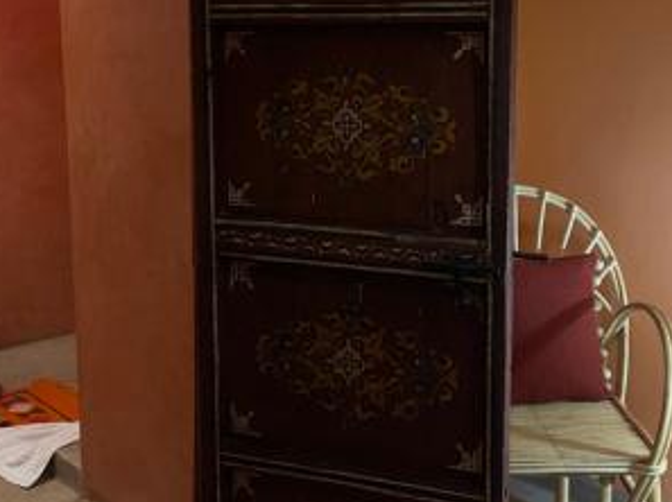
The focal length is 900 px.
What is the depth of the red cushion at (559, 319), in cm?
225.2
